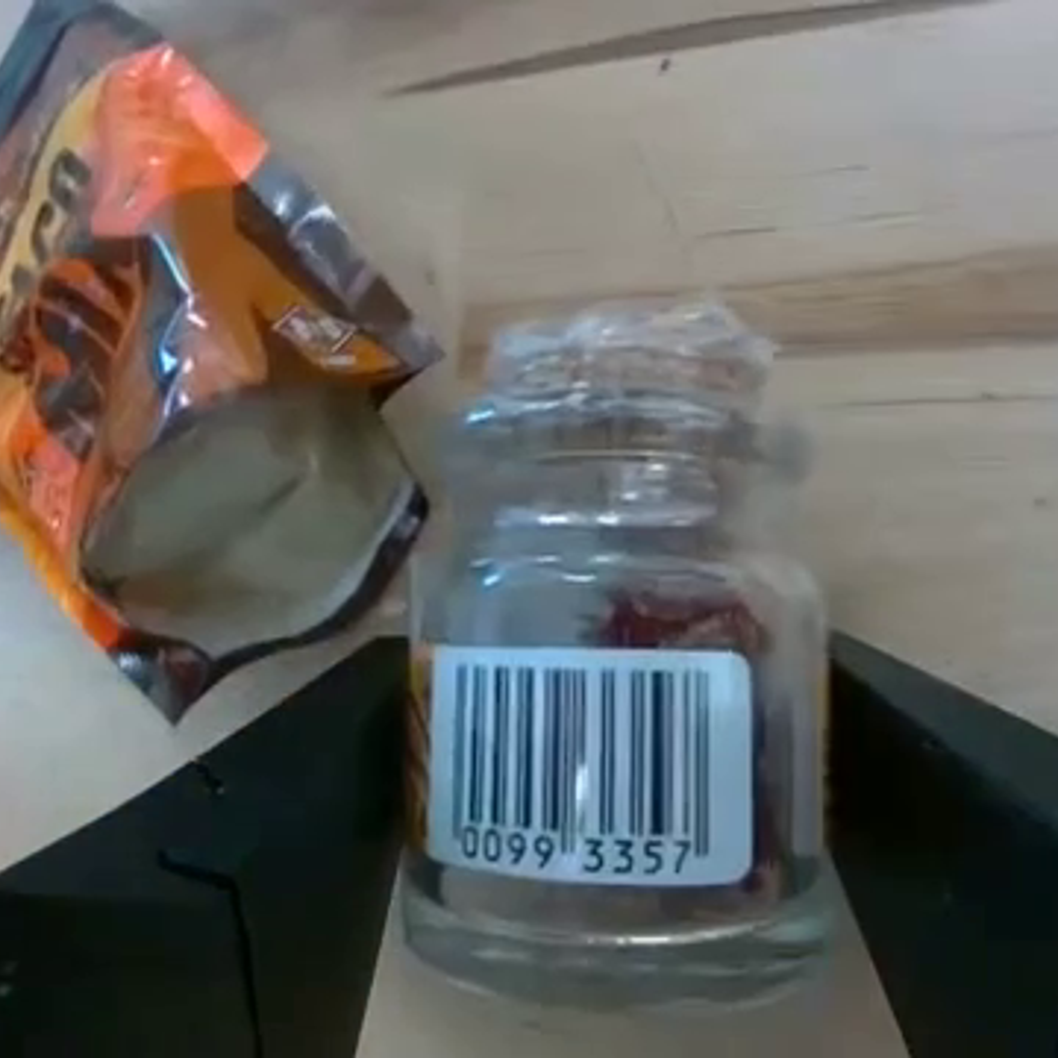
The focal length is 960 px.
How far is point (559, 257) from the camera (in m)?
0.116
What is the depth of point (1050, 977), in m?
0.063
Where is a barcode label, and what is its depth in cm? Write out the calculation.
Pixel: (589, 739)
Edges: (431, 763), (751, 768)
Size in pixels = √((751 − 431)² + (768 − 763)²) = 320 px
Actual size ≈ 2.6 cm
Depth = focal length × actual size / size in pixels = 960 × 2.6 / 320 = 7.8 cm
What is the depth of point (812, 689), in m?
0.081
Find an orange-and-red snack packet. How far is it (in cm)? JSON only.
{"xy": [192, 512], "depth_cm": 10.2}
